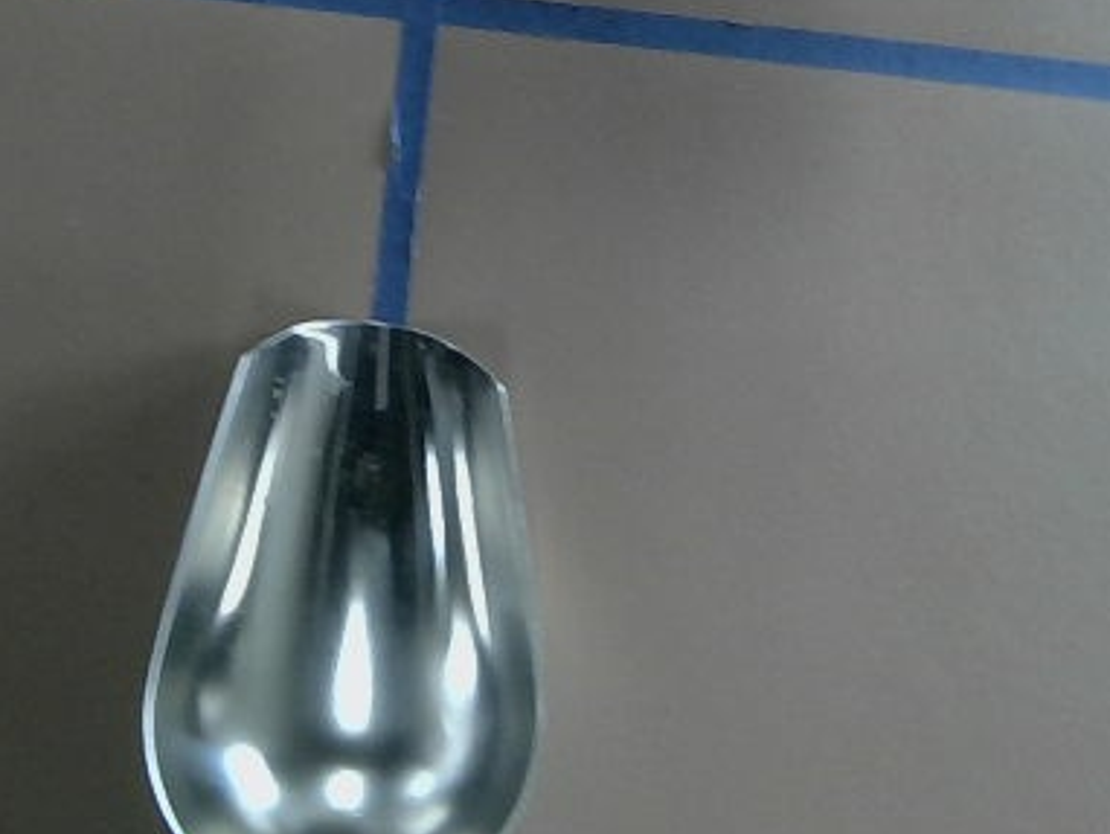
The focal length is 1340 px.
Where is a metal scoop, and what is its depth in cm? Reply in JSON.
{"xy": [338, 710], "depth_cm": 34.2}
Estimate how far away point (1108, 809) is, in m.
0.381
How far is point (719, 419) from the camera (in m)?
0.380
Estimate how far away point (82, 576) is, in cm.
37.4
